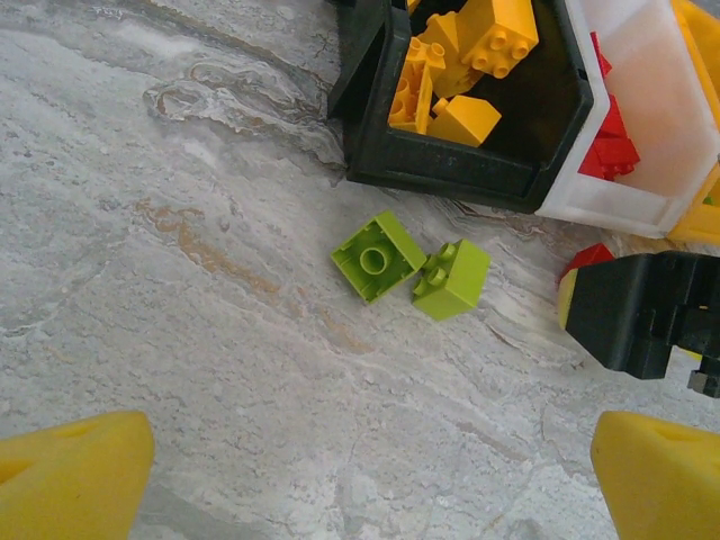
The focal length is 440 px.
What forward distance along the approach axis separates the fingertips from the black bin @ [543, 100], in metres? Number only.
0.197

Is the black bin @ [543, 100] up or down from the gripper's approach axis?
up

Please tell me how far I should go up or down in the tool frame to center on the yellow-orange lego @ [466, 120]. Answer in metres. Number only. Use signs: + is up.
0.041

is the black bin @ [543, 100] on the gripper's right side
Yes

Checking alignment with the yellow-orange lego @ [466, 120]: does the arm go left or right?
right

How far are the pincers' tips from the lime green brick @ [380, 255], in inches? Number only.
4.9

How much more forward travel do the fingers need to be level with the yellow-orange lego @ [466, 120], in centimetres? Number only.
19.1

